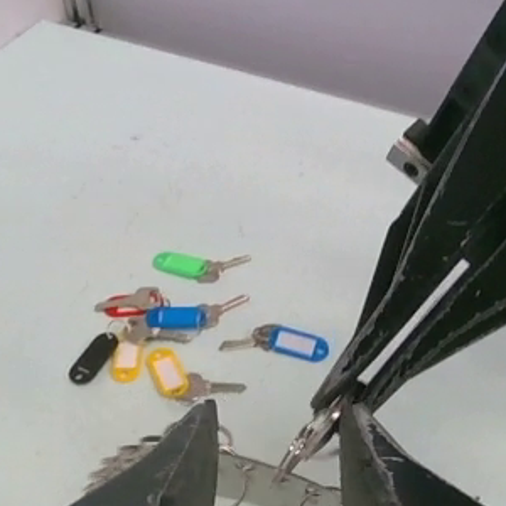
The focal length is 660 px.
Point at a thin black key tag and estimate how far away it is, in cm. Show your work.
Location: (96, 355)
Opposite edges: (74, 383), (113, 334)
Size in the image = sqrt((113 - 74)**2 + (383 - 334)**2) = 63 px
Actual size ~ 4.8 cm
Distance = focal length * actual size / size in the image = 660 * 4.8 / 63 = 50.3 cm
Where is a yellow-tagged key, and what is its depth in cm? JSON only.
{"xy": [171, 380], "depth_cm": 49.2}
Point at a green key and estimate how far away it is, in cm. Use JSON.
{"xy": [179, 265], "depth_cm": 56.8}
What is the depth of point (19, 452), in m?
0.45
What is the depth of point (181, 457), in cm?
10.9
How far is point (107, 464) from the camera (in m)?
0.45
